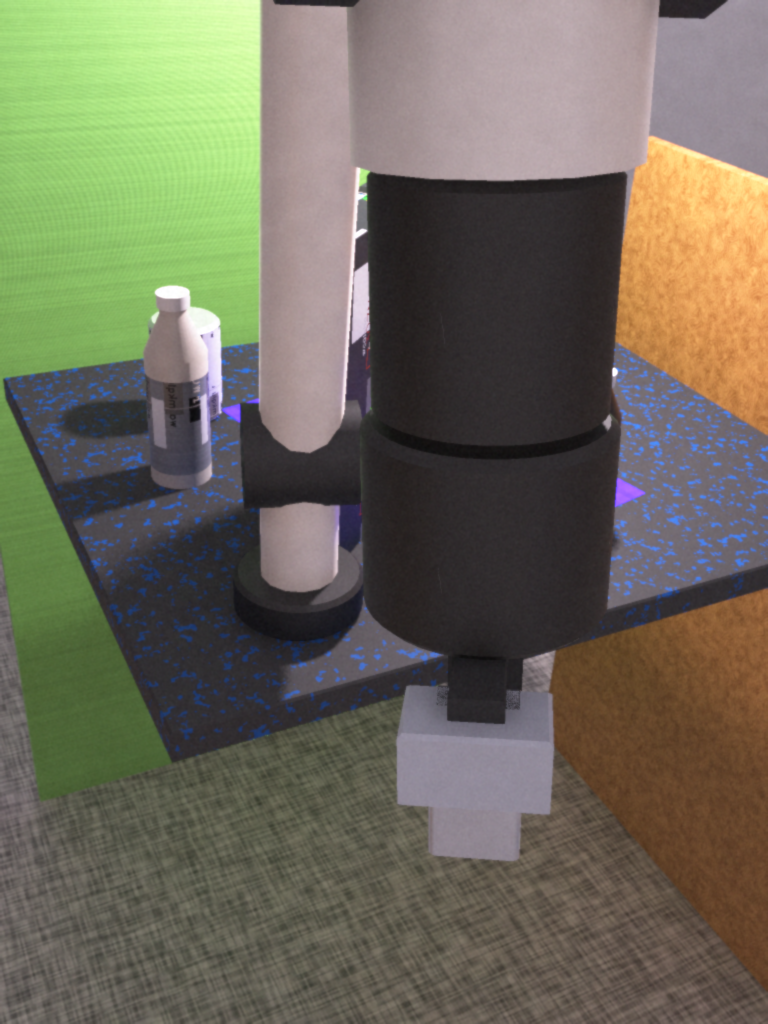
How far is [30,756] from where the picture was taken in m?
1.969

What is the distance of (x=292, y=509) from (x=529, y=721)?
61.2cm

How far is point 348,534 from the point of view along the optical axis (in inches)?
38.69

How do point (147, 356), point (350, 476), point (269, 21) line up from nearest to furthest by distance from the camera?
1. point (269, 21)
2. point (350, 476)
3. point (147, 356)

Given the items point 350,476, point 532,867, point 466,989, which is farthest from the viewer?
point 532,867

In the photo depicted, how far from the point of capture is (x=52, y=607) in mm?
1700

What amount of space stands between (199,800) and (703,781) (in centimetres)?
83.3

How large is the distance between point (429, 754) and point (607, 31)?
0.150 meters

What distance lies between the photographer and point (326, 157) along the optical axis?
0.669m

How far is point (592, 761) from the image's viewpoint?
1.947 metres

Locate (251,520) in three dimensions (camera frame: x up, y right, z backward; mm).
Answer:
(-8, -124, -1039)

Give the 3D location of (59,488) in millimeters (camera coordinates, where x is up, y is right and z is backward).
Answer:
(23, -313, -1071)

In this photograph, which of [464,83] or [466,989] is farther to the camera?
[466,989]

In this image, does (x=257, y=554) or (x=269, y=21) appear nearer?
(x=269, y=21)

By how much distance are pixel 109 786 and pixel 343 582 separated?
1184mm

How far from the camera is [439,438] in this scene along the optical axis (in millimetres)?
239

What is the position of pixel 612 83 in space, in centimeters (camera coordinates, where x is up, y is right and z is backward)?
(8.1, 4.3, -21.0)

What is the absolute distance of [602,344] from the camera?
0.238 meters

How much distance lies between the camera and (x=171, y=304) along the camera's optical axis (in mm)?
998

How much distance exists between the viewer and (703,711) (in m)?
1.642

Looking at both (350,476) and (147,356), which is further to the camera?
(147,356)

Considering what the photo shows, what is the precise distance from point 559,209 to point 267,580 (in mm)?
698

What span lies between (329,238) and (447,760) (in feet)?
1.705
